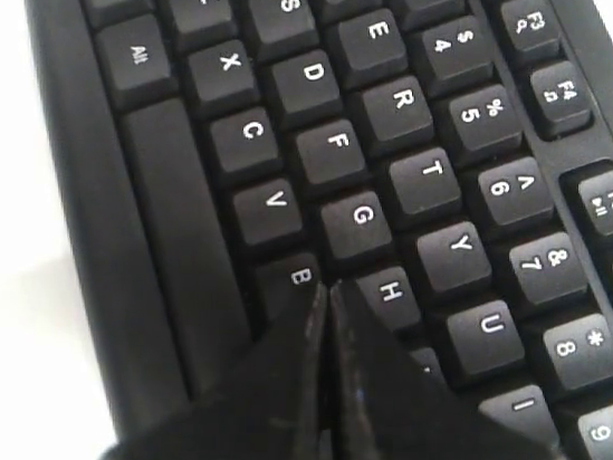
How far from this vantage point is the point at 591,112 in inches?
5.13

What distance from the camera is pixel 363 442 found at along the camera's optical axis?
6.0cm

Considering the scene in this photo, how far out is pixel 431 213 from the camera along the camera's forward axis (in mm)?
128

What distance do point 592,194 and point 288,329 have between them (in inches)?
3.12

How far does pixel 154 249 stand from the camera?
134mm

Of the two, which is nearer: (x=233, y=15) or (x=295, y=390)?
(x=295, y=390)

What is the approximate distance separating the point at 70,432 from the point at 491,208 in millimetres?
117

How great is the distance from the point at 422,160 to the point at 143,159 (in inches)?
2.65

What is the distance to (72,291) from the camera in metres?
0.15

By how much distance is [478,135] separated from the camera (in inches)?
5.08

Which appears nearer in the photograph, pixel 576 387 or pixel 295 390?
pixel 295 390

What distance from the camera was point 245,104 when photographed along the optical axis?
13.6 cm

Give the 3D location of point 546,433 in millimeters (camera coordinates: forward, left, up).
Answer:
(120, -51, -43)

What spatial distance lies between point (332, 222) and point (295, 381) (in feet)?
0.19

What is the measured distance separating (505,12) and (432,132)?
35 mm

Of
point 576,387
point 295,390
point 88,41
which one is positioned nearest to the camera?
point 295,390

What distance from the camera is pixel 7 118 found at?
15.5 cm

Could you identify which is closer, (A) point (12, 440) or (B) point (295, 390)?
(B) point (295, 390)

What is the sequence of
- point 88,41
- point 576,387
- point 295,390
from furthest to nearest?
point 88,41 → point 576,387 → point 295,390

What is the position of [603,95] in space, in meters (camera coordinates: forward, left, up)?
(0.131, -0.072, 0.033)

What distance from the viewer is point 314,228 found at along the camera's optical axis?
0.13m

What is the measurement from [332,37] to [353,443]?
0.334 ft

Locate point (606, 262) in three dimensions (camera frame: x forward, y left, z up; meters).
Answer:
(0.124, -0.068, -0.007)
